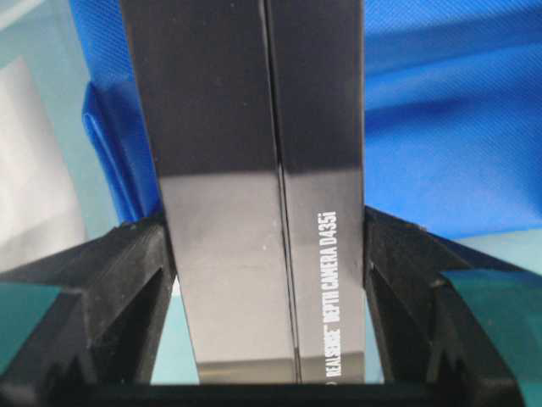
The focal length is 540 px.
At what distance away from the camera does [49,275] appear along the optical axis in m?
0.106

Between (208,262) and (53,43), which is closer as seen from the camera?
(208,262)

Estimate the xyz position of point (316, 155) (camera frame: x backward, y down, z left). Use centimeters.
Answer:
(-13.3, -1.1, -1.3)

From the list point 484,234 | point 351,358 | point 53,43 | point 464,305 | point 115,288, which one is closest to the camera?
point 464,305

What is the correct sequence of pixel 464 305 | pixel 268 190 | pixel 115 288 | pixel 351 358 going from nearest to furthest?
pixel 464 305 < pixel 115 288 < pixel 268 190 < pixel 351 358

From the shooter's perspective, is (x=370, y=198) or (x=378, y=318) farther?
(x=370, y=198)

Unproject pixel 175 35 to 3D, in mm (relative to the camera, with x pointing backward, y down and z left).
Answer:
(-119, -36, 19)

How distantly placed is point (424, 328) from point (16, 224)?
10.4cm

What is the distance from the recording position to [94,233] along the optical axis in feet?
0.775

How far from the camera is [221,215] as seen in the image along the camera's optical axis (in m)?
0.139

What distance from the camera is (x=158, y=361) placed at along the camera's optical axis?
0.321 metres

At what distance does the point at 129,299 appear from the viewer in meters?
0.127

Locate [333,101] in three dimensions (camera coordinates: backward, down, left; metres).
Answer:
(-0.127, -0.023, -0.017)

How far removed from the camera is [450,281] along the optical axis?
98 millimetres

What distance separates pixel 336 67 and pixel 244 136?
2.7 centimetres

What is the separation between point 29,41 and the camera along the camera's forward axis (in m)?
0.204

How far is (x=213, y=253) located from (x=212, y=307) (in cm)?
1.7

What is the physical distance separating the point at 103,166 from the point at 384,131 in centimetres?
11.6

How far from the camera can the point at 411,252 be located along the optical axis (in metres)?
0.115

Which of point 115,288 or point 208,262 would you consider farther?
point 208,262

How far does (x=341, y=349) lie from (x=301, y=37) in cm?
8.9

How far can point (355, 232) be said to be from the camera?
0.466ft
